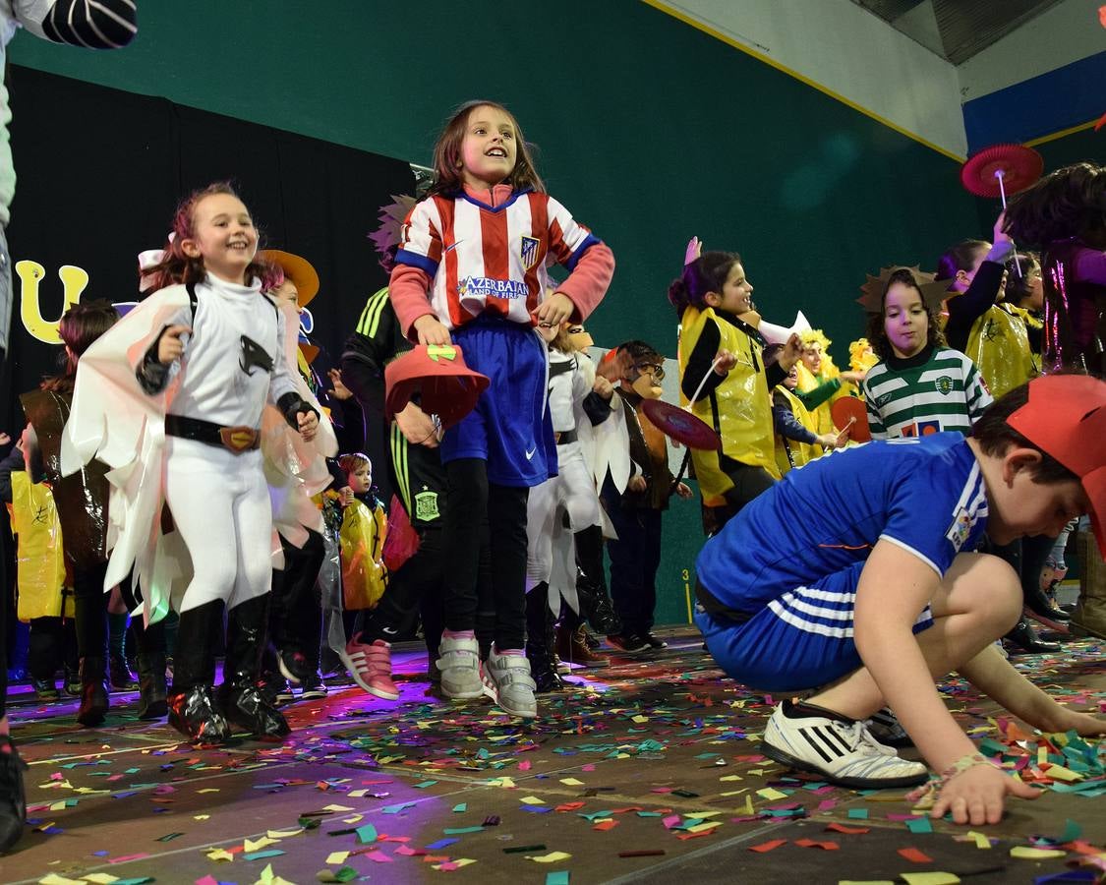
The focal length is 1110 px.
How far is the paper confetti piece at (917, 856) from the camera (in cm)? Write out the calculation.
Edges: (900, 848), (927, 863)
Physical size ≈ 3.2 cm
Apparent size = √((927 − 900)² + (863 − 848)²) = 31 px
Depth = focal length × physical size ÷ apparent size = 1110 × 3.2 ÷ 31 = 114.6 cm
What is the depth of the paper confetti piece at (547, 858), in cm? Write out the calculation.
Edges: (533, 861), (570, 854)
Physical size ≈ 4.4 cm
Apparent size = √((570 − 533)² + (861 − 854)²) = 38 px
Depth = focal length × physical size ÷ apparent size = 1110 × 4.4 ÷ 38 = 128.5 cm
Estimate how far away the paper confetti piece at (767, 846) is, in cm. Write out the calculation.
Edges: (750, 851), (786, 840)
Physical size ≈ 4.3 cm
Apparent size = √((786 − 750)² + (851 − 840)²) = 38 px
Depth = focal length × physical size ÷ apparent size = 1110 × 4.3 ÷ 38 = 125.6 cm
